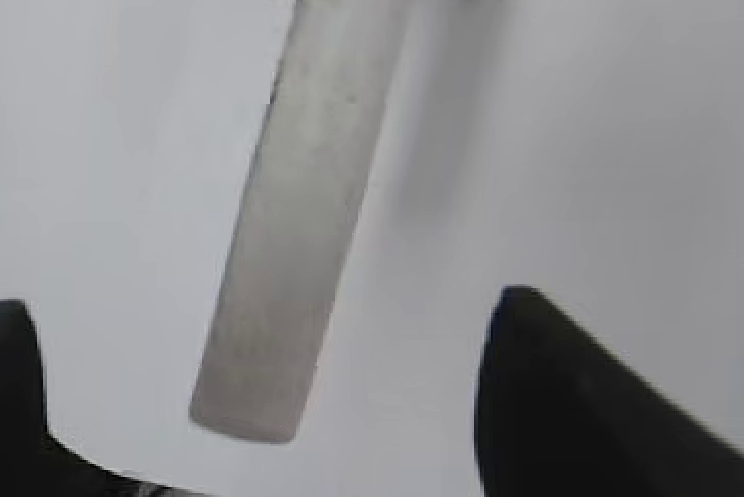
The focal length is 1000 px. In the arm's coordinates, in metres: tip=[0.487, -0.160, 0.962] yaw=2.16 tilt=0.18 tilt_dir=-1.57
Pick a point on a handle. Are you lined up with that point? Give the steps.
Handle: at (332, 101)
Spot straight below the gripper: (294, 250)
Gap right in the image ~ 0.005 m
Gap up in the image ~ 0.023 m
Image right, in the arm's axes = (cos(yaw), sin(yaw)) = (cos(2.16), sin(2.16)) = (-0.556, 0.831)
Image up, in the arm's axes = (-sin(yaw), cos(yaw)) = (-0.831, -0.556)
Move = gap right * image right + gap up * image up = 0.005 * (-0.556, 0.831) + 0.023 * (-0.831, -0.556) = (-0.022, -0.009) m
Target = tip + move = (0.487, -0.160) + (-0.022, -0.009) = (0.465, -0.169) m
Length of the move = sqrt((-0.022)**2 + (-0.009)**2) = 0.024 m
Lined up (within 0.02 m)? 0.024 >= 0.02, so no
